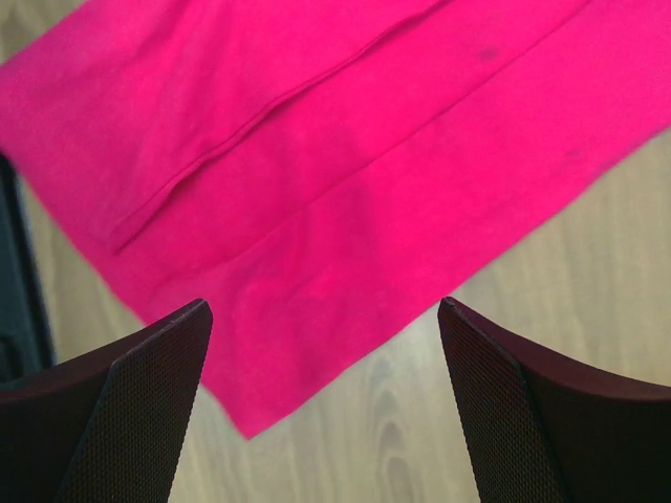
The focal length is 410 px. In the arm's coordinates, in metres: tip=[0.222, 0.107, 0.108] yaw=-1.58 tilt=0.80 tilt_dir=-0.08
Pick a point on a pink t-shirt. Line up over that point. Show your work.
Pink t-shirt: at (304, 165)
Going straight down, the gripper lands at: (316, 276)
Error right in the picture ~ -0.006 m
Error up in the picture ~ 0.065 m
Picture right, in the arm's axes = (cos(yaw), sin(yaw)) = (cos(-1.58), sin(-1.58)) = (-0.009, -1.000)
Picture up, in the arm's axes = (-sin(yaw), cos(yaw)) = (1.000, -0.009)
Move = error right * picture right + error up * picture up = -0.006 * (-0.009, -1.000) + 0.065 * (1.000, -0.009) = (0.065, 0.005) m
Target = tip + move = (0.222, 0.107) + (0.065, 0.005) = (0.287, 0.112) m
Distance to move = sqrt(0.065**2 + 0.005**2) = 0.065 m
Already lined up (within 0.02 m)? 0.065 >= 0.02, so no
